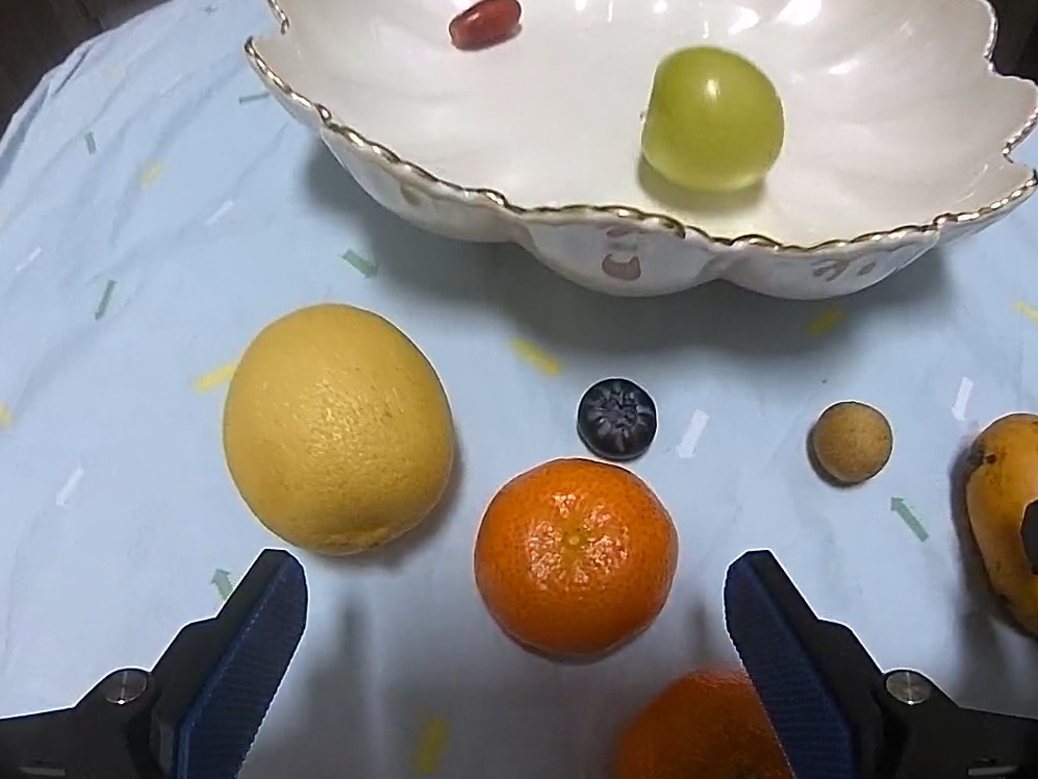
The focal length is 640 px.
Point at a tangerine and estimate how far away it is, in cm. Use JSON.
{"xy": [576, 556], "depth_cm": 12.9}
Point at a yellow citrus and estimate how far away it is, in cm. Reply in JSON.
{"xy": [338, 428], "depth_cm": 12.7}
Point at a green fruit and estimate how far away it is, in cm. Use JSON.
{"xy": [713, 119], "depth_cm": 16.6}
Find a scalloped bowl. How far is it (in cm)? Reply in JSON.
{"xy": [420, 192], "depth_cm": 13.9}
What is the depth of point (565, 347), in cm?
18.7
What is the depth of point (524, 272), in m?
0.20
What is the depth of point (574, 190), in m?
0.21
